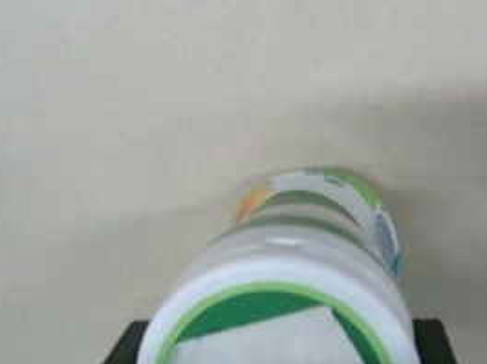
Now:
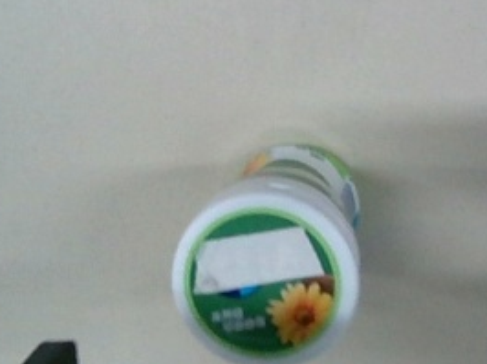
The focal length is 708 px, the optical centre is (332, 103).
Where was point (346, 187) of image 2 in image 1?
[379, 220]
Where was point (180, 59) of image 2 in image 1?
[141, 66]
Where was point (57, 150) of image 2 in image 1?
out of view
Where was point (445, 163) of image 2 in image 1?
out of view
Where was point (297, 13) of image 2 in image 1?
out of view
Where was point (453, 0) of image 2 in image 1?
out of view
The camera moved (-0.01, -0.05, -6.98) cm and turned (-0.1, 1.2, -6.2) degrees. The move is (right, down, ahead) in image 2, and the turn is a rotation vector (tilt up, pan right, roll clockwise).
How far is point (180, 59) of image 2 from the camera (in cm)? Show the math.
Same point in image 1: (141, 66)
Lens distortion: small
Corrected for the turn = (141, 66) rotated by (0.1, -1.2, 6.2) degrees = (130, 43)
Shift in x = 130 - 180 = -50 px
Pixels from centre = 130 - 332 = -202 px
Depth = (focal length × move right - pixels from centre × move ahead) / shift = (708 × (-0.01) - (-202) × (-6.98)) / (-50) = (-7.08 - 1409.96) / (-50) = -1417.04 / (-50) = 28.3 cm
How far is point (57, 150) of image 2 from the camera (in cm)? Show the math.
Same point in image 1: out of view, so can't triangulate
Estimated depth ≈ 29.3 cm
